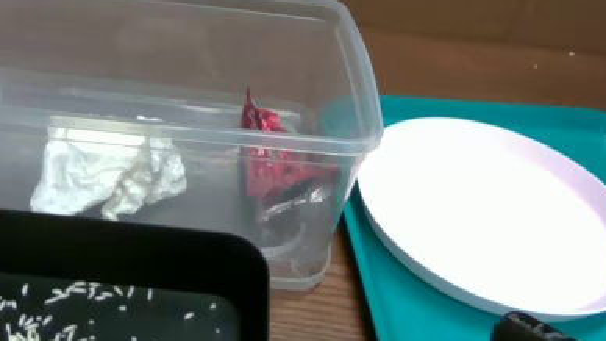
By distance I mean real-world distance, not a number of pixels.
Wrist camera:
line length point (313, 299) to point (78, 287): 13.1 cm
point (313, 299) observed depth: 29.6 cm
lens-to-point (417, 93) distance: 50.6 cm
point (420, 64) range from camera: 55.4 cm
distance between point (78, 32) and point (420, 64): 34.9 cm
dist point (417, 93) to point (295, 47): 17.1 cm
